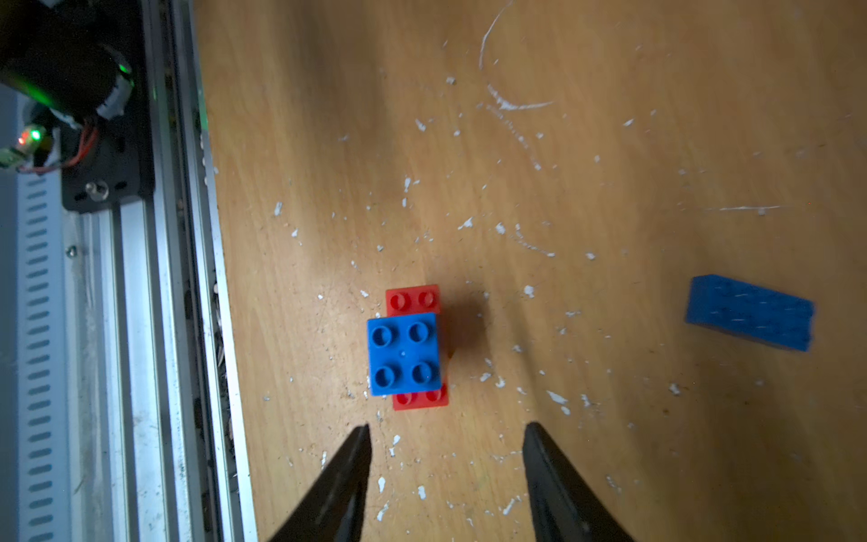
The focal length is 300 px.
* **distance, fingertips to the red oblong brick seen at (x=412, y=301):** 0.09 meters
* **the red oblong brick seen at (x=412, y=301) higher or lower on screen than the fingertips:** higher
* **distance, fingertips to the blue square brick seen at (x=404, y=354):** 0.04 meters
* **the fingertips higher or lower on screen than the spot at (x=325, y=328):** lower
